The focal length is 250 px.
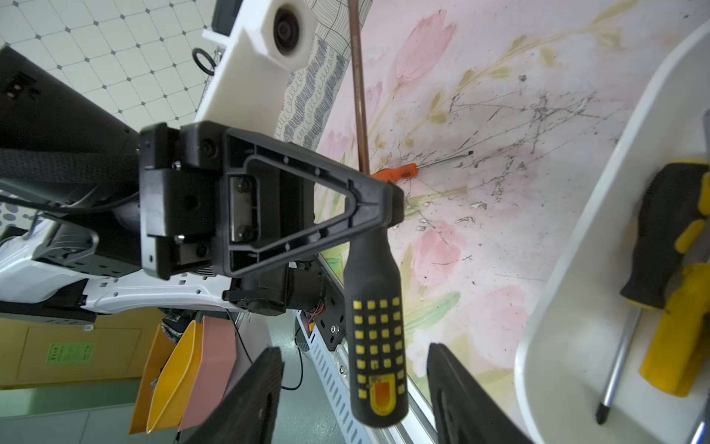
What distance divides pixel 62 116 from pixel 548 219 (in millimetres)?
328

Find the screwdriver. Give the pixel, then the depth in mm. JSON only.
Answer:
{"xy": [375, 319], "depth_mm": 99}

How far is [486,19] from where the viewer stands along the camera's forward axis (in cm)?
31.2

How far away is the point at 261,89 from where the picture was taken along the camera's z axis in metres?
0.14

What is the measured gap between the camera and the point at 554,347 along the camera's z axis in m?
0.16

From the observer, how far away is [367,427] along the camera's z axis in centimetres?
30.0

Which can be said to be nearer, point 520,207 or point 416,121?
point 520,207

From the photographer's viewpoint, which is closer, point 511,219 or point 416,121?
point 511,219

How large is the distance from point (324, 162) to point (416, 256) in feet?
0.76

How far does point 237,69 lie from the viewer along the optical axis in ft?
0.43

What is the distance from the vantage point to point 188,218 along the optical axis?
0.11m

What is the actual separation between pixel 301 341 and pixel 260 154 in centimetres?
42.0

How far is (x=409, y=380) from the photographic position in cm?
27.6

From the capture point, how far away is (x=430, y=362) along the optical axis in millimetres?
93

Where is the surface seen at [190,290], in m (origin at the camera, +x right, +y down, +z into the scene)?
(-0.222, 0.096, 0.345)

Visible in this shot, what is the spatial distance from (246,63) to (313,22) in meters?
0.05

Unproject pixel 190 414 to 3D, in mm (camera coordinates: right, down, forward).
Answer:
(-421, 483, 651)

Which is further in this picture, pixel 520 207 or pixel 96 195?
pixel 520 207
